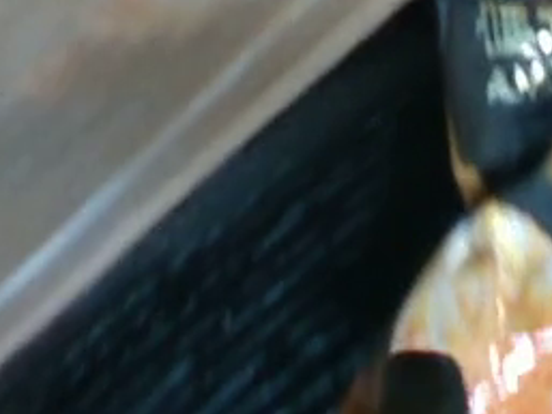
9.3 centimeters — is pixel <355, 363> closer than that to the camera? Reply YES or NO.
NO

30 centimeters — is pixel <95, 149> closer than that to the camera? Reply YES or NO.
YES

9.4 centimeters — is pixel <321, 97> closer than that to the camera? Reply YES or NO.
NO

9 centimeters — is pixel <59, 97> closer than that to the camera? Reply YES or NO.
NO

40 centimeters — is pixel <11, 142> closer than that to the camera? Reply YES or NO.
YES

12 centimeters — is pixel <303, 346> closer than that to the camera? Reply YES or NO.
NO

